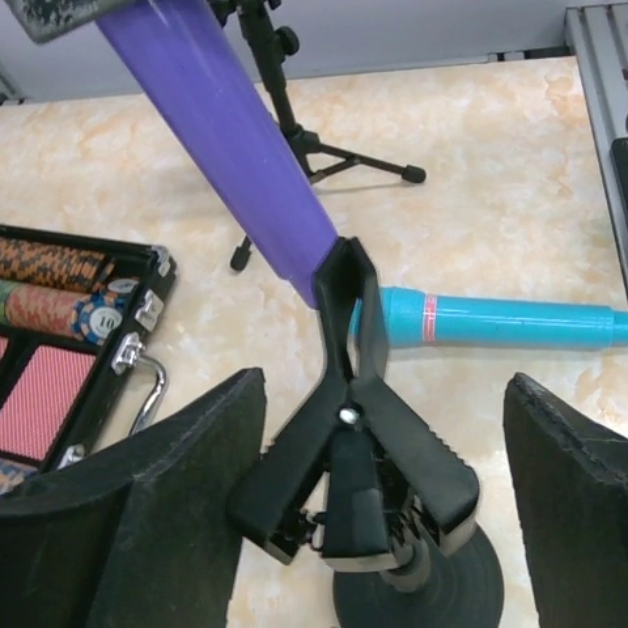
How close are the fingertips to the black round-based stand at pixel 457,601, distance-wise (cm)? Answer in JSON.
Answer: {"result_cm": 26.6}
